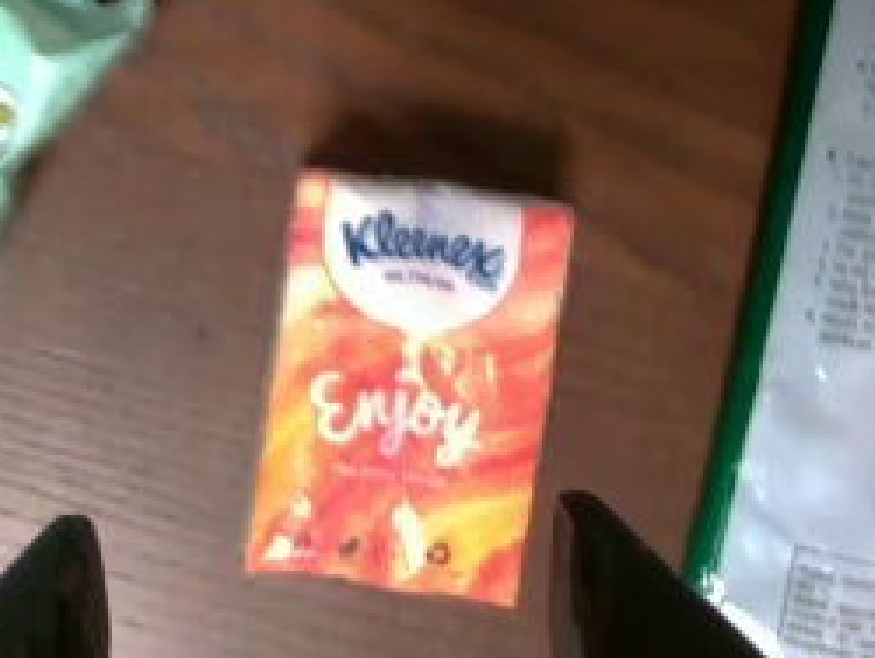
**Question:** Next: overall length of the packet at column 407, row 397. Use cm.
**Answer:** In real life, the packet at column 407, row 397 is about 7.3 cm long.

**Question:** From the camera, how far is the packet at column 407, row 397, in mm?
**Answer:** The packet at column 407, row 397 has a depth from the camera of 202 mm.

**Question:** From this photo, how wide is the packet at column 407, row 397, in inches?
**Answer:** To grasp the packet at column 407, row 397, the gripper must open about 1.9 in.

